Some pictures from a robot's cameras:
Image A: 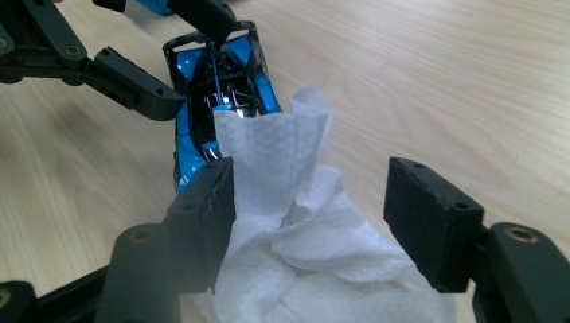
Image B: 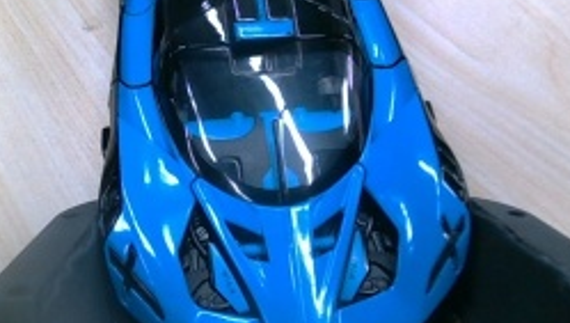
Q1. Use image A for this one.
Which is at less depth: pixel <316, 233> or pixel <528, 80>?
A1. Pixel <316, 233>.

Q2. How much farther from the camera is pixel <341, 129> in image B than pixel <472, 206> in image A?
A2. 3.1 centimetres.

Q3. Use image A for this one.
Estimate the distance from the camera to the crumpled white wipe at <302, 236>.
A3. 13.0 centimetres.

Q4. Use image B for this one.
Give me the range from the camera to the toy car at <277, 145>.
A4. 9.5 centimetres.

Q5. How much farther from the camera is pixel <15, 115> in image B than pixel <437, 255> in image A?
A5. 5.5 centimetres.

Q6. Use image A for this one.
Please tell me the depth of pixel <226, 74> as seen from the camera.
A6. 18.1 centimetres.

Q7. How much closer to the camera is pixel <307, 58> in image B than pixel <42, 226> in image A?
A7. 7.3 centimetres.

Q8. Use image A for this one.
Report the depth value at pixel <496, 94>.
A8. 18.8 centimetres.

